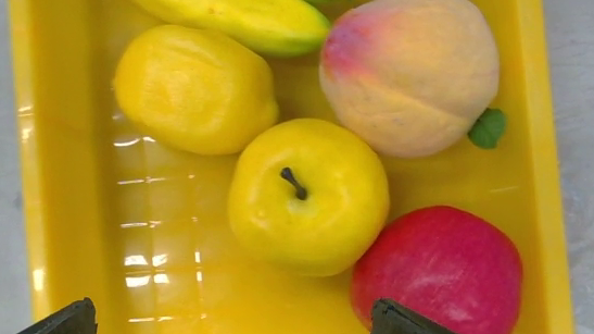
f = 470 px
Prompt: Which horizontal direction in the frame leads the food to the yellow tray at pixel (172, 329)?
Response: left

Prompt: The red apple is the destination. Which way should the food be pushed: left or right?
Response: right

Prompt: Moving the gripper 0.1 m ahead, are its fingertips left short of the food? (Y/N)
Response: N

